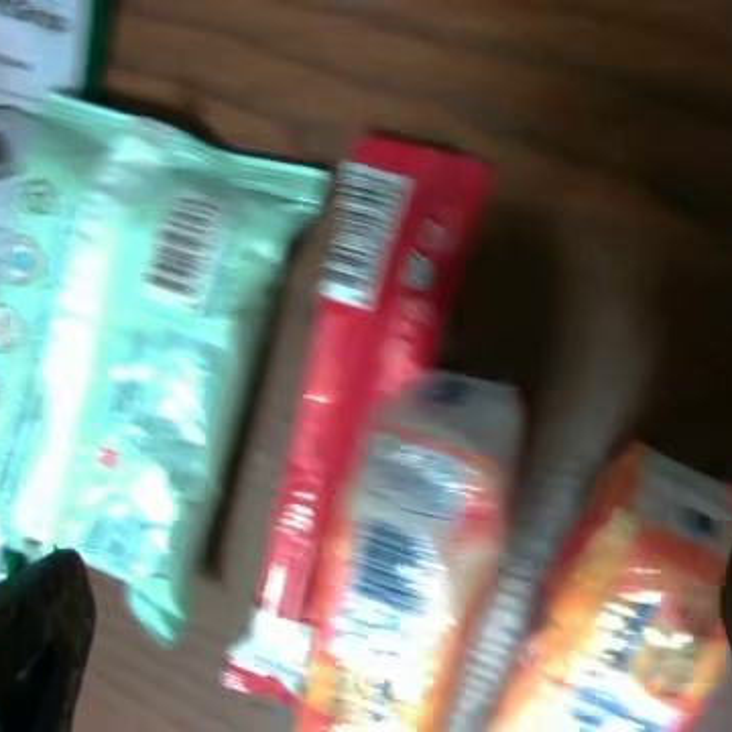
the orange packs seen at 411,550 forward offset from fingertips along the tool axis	0.019 m
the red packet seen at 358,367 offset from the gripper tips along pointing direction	0.072 m
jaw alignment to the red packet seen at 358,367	Left: 0.009 m; up: 0.004 m
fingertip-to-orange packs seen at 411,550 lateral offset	Right: 0.003 m
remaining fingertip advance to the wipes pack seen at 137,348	0.079 m
